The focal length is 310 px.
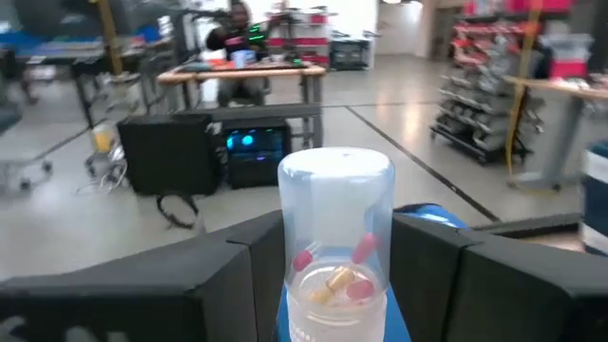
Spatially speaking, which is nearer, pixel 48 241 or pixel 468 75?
pixel 48 241

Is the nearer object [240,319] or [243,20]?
[240,319]

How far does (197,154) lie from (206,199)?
1.013 ft

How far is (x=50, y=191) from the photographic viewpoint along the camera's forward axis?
2222mm

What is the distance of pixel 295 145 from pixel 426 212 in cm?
223.8

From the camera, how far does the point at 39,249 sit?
1.65m

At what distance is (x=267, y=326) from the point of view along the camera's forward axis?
0.08 meters

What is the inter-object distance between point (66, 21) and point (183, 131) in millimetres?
1604

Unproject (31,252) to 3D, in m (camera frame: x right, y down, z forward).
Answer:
(-1.465, 0.420, 1.623)

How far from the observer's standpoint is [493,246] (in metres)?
0.06

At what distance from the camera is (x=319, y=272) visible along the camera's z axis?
91 millimetres

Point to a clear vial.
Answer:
(336, 249)

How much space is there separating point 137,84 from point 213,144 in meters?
1.14

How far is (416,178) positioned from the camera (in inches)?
90.25

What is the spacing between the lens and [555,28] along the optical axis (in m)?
2.03

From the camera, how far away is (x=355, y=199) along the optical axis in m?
0.09

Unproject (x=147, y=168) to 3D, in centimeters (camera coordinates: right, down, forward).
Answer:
(-102.5, -3.1, 197.4)

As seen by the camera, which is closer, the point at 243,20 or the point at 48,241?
the point at 48,241
